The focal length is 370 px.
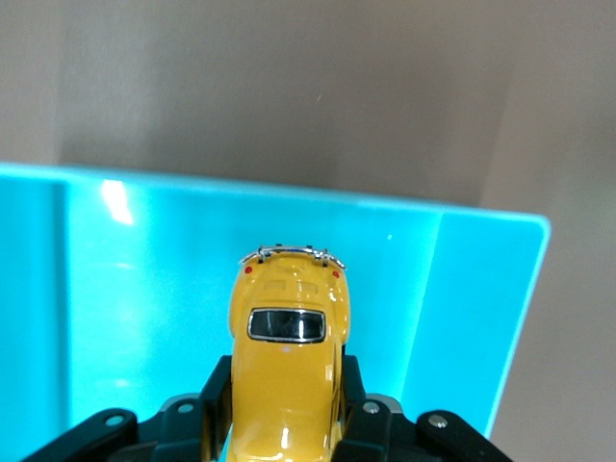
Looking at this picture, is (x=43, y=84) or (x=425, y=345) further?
(x=425, y=345)

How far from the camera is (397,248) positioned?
33.1cm

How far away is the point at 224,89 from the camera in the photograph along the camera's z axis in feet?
0.835

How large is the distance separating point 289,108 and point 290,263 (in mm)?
165

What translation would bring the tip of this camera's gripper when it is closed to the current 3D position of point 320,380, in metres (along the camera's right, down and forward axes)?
(0.013, -0.013, -0.039)

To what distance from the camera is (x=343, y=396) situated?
0.429 feet

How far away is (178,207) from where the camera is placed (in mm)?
264

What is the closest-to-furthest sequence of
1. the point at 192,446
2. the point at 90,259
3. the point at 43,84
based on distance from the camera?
the point at 192,446 < the point at 43,84 < the point at 90,259

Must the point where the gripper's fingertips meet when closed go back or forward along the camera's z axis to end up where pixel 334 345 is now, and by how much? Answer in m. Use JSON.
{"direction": "back", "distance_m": 0.033}

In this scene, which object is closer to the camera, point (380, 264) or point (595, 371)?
point (380, 264)

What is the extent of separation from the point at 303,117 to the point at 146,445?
22.9cm

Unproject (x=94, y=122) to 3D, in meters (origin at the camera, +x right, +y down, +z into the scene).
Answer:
(-0.138, -0.072, 0.235)

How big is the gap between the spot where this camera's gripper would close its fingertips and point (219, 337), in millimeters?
152

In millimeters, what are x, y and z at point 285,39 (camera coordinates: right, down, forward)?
(-18, -136, 258)

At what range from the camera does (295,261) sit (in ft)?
0.470

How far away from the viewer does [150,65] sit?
23.7 cm

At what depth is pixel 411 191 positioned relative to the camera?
321 millimetres

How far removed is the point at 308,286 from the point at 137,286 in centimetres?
18.3

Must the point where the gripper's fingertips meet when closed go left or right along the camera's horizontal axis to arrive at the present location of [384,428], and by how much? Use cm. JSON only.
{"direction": "right", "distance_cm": 3.1}

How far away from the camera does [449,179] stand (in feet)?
1.084

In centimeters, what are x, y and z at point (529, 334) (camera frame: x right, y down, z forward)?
(24.8, 11.3, 41.9)

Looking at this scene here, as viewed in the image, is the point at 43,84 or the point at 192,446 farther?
the point at 43,84

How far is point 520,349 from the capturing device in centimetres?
42.1

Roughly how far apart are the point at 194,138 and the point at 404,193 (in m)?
0.175

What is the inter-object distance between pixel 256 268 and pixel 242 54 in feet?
0.578

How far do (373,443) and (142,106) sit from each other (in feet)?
0.779

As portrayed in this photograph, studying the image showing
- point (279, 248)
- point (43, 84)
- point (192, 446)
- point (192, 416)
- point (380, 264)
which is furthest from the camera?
point (380, 264)
